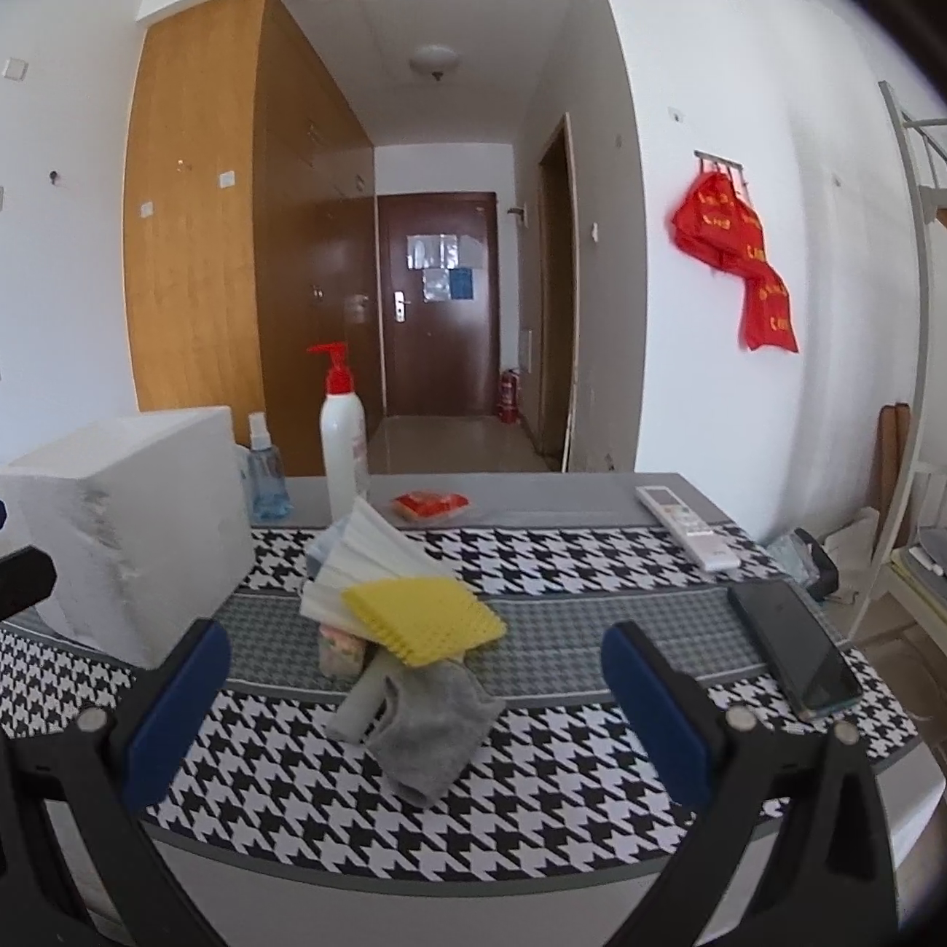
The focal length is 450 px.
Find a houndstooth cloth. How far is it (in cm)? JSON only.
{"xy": [559, 801], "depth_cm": 18.9}
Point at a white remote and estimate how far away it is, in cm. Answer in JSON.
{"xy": [688, 525], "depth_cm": 41.6}
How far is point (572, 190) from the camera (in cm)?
164.8
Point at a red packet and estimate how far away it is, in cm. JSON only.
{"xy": [431, 503], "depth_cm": 48.6}
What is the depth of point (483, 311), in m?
3.616
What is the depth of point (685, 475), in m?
1.345
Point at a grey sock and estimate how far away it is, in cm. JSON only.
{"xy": [431, 728], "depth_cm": 21.1}
